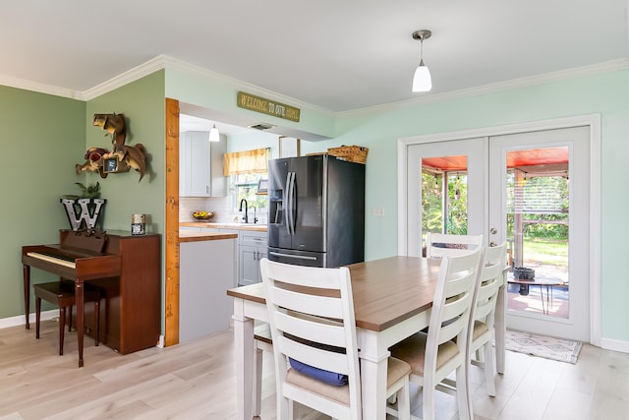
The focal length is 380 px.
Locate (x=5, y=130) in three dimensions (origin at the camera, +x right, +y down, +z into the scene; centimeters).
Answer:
(-293, -76, 356)

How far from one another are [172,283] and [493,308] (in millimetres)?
2415

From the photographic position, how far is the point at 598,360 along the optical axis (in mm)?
2838

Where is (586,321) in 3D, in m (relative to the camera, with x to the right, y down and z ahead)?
(2.33, 0.95, 3.22)

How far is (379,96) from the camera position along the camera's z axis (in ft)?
13.2

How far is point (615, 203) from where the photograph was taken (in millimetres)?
3055

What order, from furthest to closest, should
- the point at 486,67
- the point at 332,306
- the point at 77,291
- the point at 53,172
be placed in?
the point at 53,172 → the point at 486,67 → the point at 77,291 → the point at 332,306

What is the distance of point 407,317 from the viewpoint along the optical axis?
4.67 feet

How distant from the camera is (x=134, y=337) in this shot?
295 cm

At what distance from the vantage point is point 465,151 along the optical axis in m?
3.87

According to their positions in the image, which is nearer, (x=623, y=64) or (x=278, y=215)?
(x=623, y=64)

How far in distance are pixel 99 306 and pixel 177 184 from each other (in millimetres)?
1209

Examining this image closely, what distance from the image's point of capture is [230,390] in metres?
2.37

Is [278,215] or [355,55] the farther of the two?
[278,215]

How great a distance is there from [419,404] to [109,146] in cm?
350

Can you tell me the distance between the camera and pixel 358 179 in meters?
4.41

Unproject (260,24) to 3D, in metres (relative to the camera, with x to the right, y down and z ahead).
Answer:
(-0.35, -1.22, 2.46)

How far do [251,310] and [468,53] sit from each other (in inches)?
98.7

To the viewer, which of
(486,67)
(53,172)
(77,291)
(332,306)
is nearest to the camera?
(332,306)

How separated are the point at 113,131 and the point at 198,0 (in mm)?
1685

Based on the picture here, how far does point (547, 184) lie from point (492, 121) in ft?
2.53

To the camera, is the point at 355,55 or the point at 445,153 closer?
the point at 355,55

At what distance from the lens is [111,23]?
2.45m
